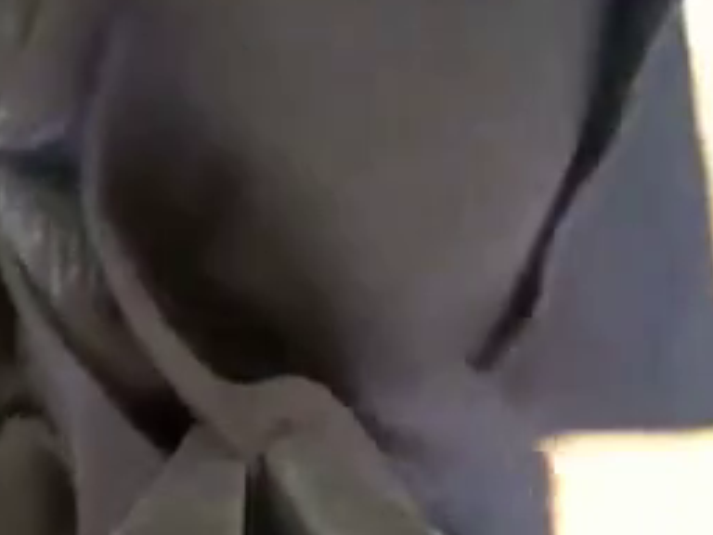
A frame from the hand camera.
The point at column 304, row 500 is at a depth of 8.3 cm.
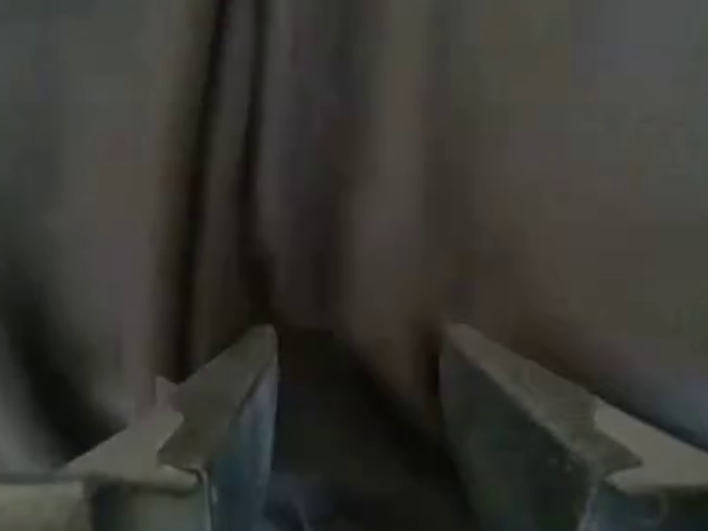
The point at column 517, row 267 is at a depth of 11.3 cm.
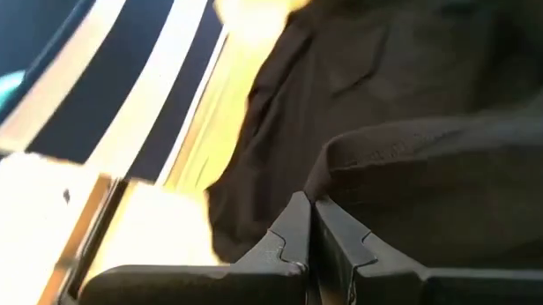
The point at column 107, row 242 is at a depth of 51.1 cm.
